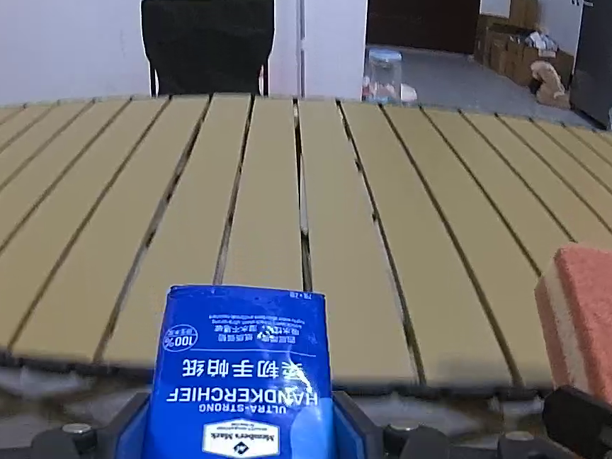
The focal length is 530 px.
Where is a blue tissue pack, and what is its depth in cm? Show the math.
Location: (241, 380)
Opposite edges: (153, 382), (332, 388)
Apparent size = √((332 - 153)² + (388 - 382)²) = 179 px
Physical size ≈ 4.9 cm
Distance = focal length · physical size / apparent size = 530 · 4.9 / 179 = 14.5 cm
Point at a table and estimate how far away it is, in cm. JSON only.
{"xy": [103, 226], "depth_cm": 41.5}
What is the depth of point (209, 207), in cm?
43.9
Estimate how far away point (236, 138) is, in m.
0.581
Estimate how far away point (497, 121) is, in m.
0.671
